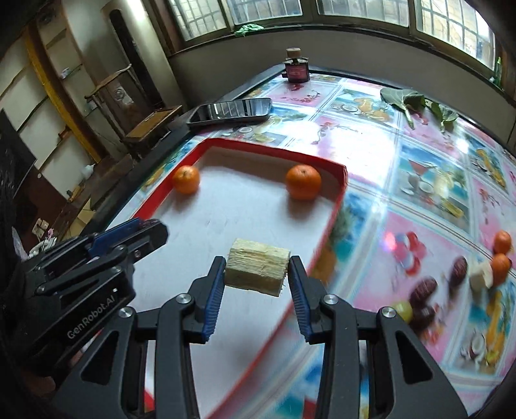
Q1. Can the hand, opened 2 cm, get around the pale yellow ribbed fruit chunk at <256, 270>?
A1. no

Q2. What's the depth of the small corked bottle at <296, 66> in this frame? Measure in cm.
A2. 37 cm

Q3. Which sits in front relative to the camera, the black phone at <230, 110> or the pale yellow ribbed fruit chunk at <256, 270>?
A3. the pale yellow ribbed fruit chunk

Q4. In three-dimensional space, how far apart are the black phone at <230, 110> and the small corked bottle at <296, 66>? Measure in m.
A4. 0.21 m

